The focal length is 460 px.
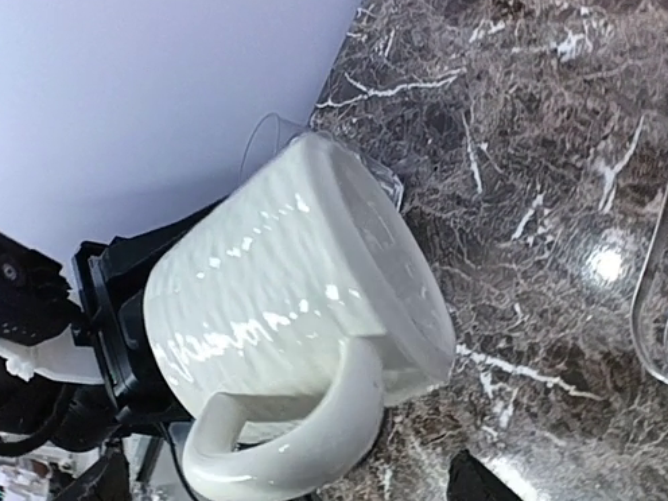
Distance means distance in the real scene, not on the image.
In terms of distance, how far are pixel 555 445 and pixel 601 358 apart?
5.9 centimetres

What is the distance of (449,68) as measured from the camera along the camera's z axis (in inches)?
16.81

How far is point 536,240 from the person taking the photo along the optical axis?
0.304m

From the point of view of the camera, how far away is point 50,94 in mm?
525

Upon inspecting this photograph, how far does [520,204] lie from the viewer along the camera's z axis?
32.4 centimetres

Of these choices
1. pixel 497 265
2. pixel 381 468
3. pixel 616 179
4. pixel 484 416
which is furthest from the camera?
pixel 381 468

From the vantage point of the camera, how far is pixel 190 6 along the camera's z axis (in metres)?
0.568

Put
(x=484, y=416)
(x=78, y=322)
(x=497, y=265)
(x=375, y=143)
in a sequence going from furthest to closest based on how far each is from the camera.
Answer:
1. (x=375, y=143)
2. (x=497, y=265)
3. (x=484, y=416)
4. (x=78, y=322)

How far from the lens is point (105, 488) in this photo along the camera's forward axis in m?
0.076

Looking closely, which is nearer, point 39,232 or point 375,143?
point 375,143

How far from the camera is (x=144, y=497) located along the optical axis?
752 mm

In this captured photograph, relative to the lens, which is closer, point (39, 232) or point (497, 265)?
point (497, 265)

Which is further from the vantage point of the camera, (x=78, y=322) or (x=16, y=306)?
(x=78, y=322)

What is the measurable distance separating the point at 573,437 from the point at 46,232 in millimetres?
678

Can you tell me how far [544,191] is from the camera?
30.8 cm

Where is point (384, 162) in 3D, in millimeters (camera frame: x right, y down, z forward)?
(54, -92, 478)

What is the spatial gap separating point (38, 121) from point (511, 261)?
0.604m

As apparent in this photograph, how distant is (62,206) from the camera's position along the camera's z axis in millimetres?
585

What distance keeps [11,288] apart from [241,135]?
56.0 centimetres

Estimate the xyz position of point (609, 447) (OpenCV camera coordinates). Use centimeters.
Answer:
(16.2, 11.2, 21.9)

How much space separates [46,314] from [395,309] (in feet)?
0.429

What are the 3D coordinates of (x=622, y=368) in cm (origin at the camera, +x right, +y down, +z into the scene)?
(16.9, 6.7, 22.8)

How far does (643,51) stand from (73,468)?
1537mm
